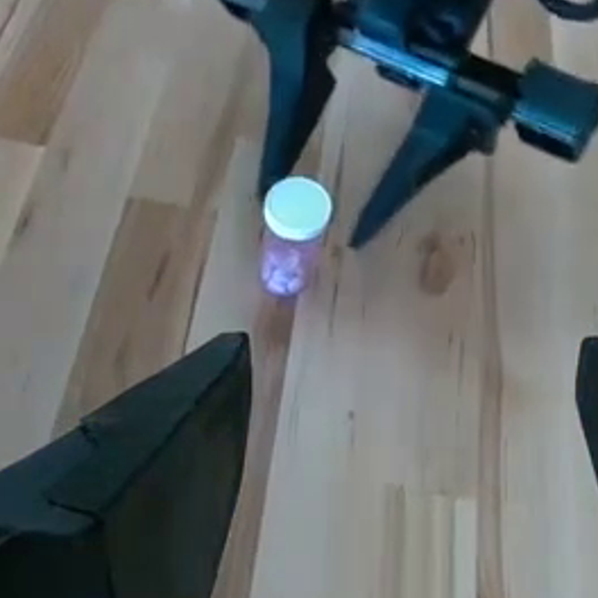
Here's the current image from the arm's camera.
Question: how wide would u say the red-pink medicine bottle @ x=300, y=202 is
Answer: 23 mm

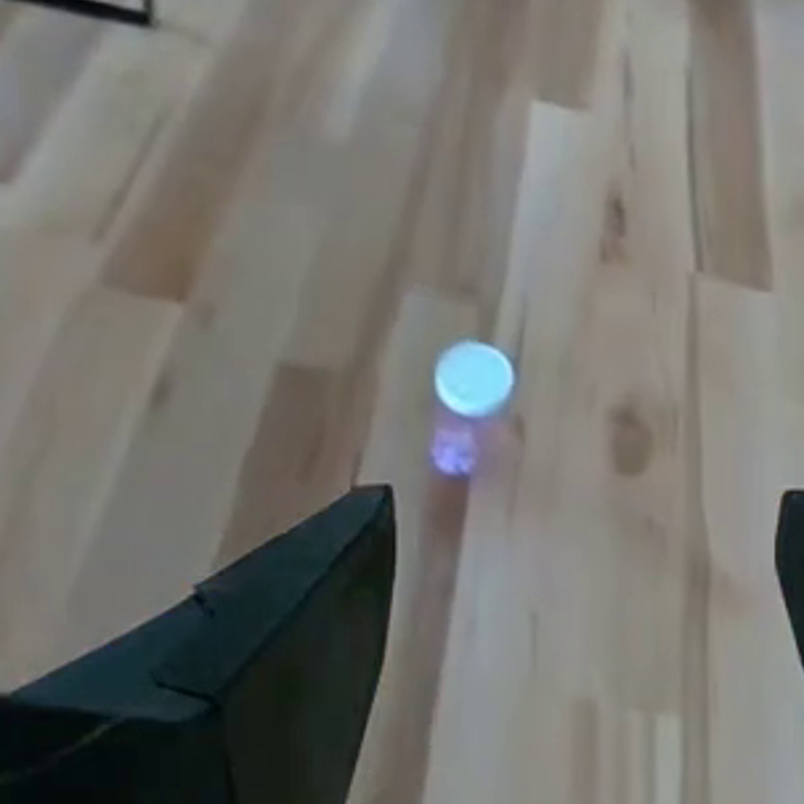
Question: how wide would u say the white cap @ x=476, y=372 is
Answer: 27 mm

